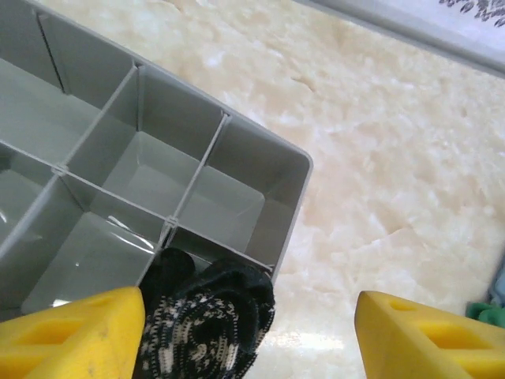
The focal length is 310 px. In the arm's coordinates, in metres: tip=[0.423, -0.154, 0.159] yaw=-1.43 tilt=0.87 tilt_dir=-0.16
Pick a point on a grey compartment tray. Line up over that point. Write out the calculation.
Grey compartment tray: at (304, 170)
Where the gripper would land: (212, 307)
Offset right in the picture ≈ 0.060 m
Offset up in the picture ≈ 0.083 m
Picture right, in the arm's axes = (cos(yaw), sin(yaw)) = (cos(-1.43), sin(-1.43)) = (0.140, -0.990)
Picture up, in the arm's axes = (-sin(yaw), cos(yaw)) = (0.990, 0.140)
Move = offset right · picture right + offset up · picture up = 0.060 · (0.140, -0.990) + 0.083 · (0.990, 0.140) = (0.091, -0.048) m
Target = tip + move = (0.423, -0.154) + (0.091, -0.048) = (0.514, -0.202) m
Length of the move = √(0.091² + (-0.048)²) = 0.103 m
Lined up to begin with (within 0.02 m)? 0.103 ≥ 0.02, so no
